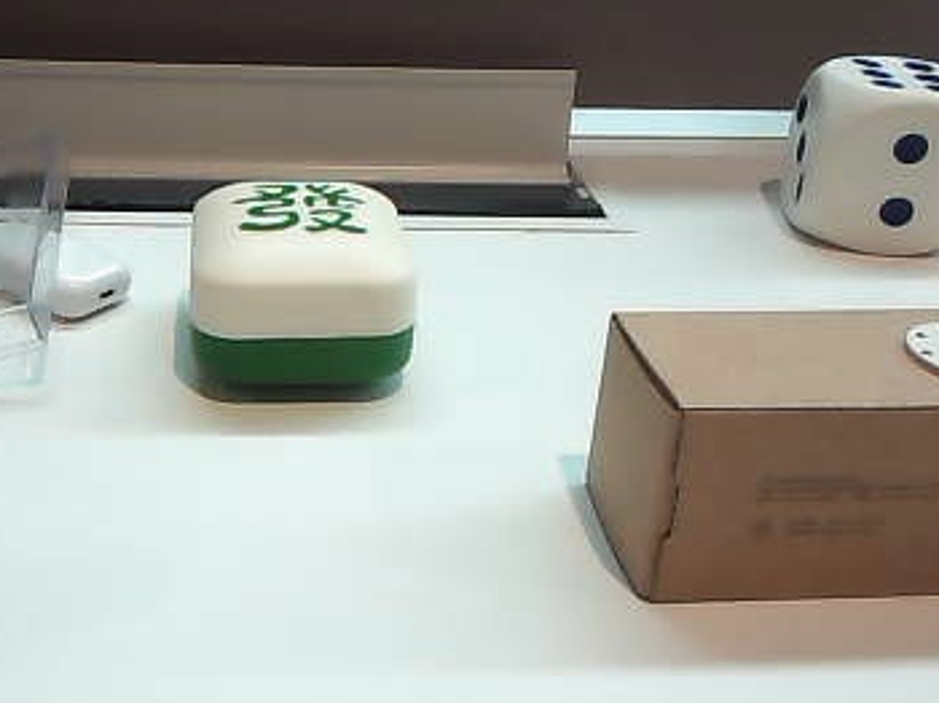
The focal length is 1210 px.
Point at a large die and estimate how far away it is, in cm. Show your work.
Pixel: (894, 132)
Endpoints: (877, 250), (907, 57)
Size in the image = sqrt((907 - 877)^2 + (250 - 57)^2) = 195 px
True size ≈ 10.3 cm
Depth = focal length * true size / size in the image = 1210 * 10.3 / 195 = 63.9 cm
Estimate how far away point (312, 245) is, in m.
0.453
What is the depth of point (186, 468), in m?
0.426
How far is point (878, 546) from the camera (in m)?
0.365
